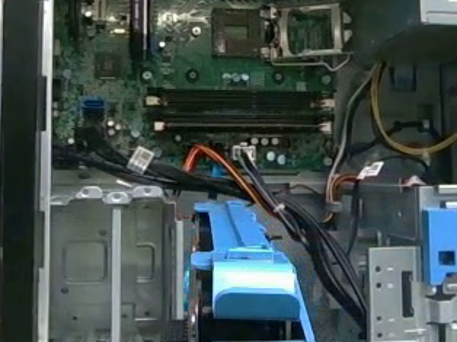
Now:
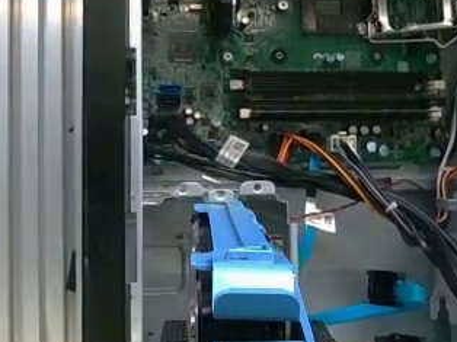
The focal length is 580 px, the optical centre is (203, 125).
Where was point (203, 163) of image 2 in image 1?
[117, 170]
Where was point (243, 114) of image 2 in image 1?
[157, 126]
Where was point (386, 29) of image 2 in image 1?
[286, 54]
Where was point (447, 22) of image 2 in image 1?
[337, 49]
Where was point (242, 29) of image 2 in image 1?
[160, 52]
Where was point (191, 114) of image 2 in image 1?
[112, 125]
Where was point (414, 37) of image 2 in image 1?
[310, 61]
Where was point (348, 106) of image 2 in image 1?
[248, 121]
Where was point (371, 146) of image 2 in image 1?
[271, 155]
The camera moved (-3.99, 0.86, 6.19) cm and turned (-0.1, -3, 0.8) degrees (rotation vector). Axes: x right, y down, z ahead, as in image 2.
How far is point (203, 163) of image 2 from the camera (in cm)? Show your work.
Match in image 1: (117, 170)
Lens distortion: small
Corrected for the turn = (117, 170) rotated by (0.1, 3, -0.8) degrees = (148, 170)
Disparity in x = 148 − 203 = -55 px
Pixels from centre = 148 − 203 = -55 px
Depth = (focal length × move right − pixels from centre × move ahead) ÷ disparity = (580 × (-3.99) − (-55) × 6.19) ÷ (-55) = (-2314.2 − (-340.45)) ÷ (-55) = -1973.75 ÷ (-55) = 35.9 cm
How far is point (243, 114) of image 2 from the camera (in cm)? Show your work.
Match in image 1: (157, 126)
Lens distortion: small
Corrected for the turn = (157, 126) rotated by (0.1, 3, -0.8) degrees = (187, 125)
Disparity in x = 187 − 243 = -56 px
Pixels from centre = 187 − 203 = -16 px
Depth = (focal length × move right − pixels from centre × move ahead) ÷ disparity = (580 × (-3.99) − (-16) × 6.19) ÷ (-56) = (-2314.2 − (-99.04)) ÷ (-56) = -2215.16 ÷ (-56) = 39.6 cm
